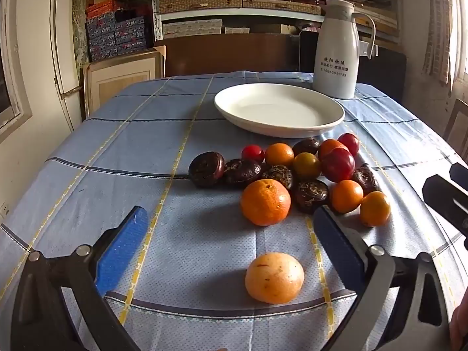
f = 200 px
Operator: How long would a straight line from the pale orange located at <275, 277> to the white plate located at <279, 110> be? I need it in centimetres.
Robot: roughly 35 cm
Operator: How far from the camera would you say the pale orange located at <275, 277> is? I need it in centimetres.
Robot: Roughly 11 cm.
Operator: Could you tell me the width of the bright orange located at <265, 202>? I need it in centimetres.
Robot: 5 cm or so.
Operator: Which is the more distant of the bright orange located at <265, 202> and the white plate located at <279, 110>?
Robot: The white plate is more distant.
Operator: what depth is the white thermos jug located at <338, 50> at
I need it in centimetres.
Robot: Somewhere near 45 cm.
